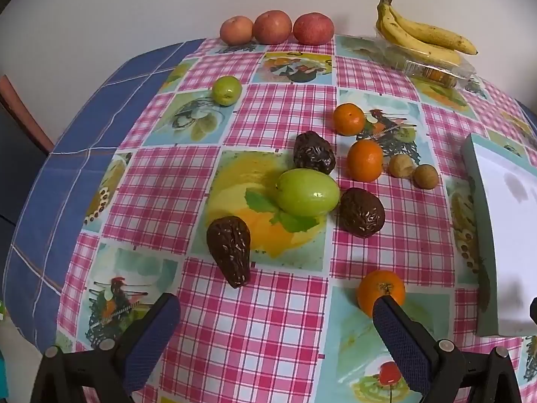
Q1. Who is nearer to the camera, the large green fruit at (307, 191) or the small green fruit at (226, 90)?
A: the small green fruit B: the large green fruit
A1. B

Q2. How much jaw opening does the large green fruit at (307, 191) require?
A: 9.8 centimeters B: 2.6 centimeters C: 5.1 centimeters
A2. C

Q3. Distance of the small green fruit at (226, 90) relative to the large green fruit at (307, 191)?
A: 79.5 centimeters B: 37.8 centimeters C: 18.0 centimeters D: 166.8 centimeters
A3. C

